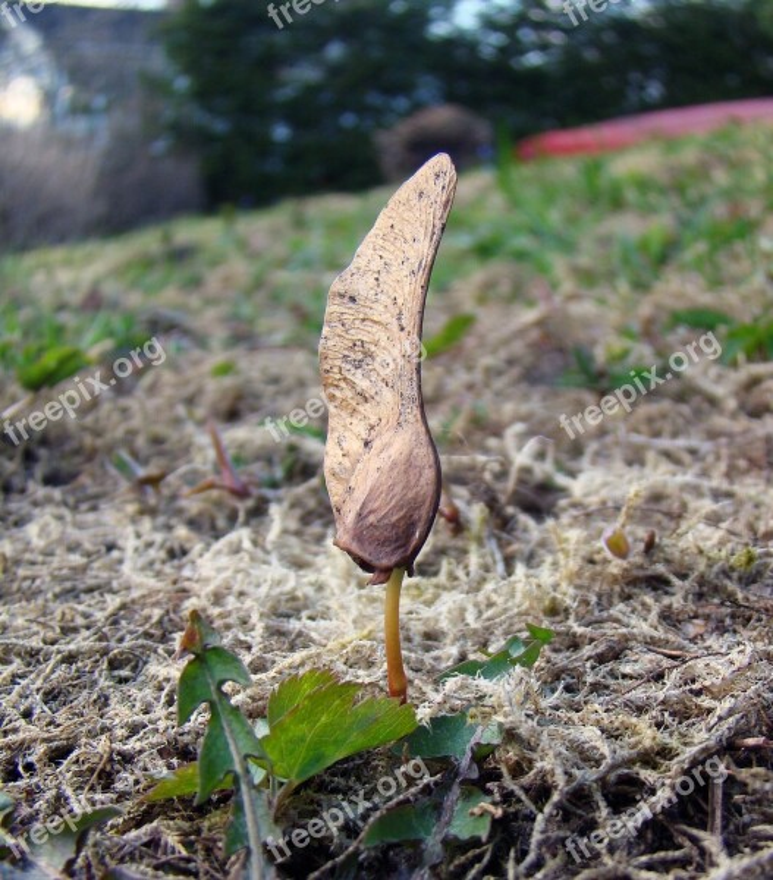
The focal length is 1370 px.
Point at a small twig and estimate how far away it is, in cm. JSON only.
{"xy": [448, 811], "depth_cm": 13.2}
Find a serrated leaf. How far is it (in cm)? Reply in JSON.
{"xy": [327, 725], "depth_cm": 13.3}
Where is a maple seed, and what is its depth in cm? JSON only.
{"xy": [386, 383], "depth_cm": 13.5}
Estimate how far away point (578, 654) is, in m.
0.157
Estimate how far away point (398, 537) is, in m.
0.128
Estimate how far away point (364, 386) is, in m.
0.137
